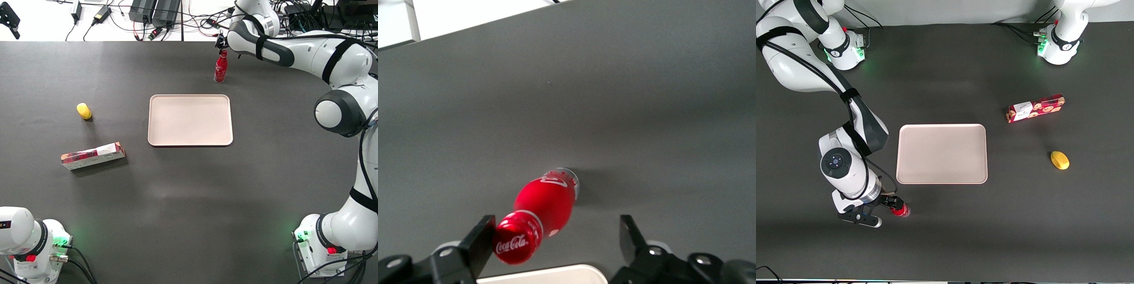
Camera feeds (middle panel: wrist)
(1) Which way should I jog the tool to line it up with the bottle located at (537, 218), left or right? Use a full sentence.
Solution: In this image, the bottle located at (537, 218) sits on the gripper's left.
